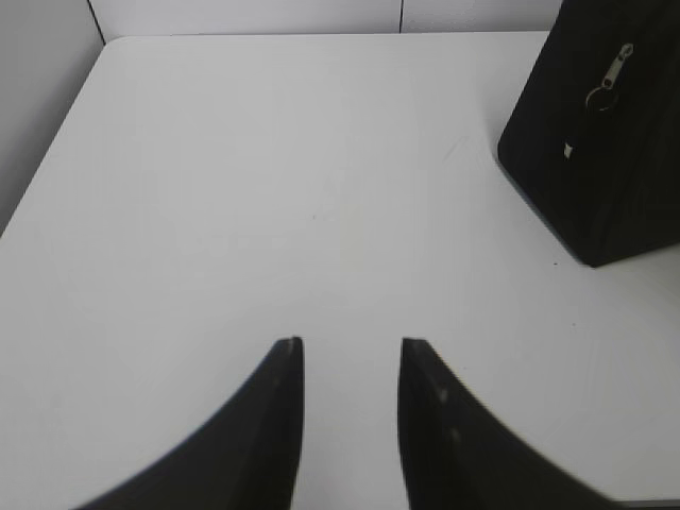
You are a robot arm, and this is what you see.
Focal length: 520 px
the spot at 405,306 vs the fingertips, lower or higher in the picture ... higher
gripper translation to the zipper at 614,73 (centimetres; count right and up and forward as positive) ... 19, 5, 29
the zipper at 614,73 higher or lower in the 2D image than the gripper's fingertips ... higher
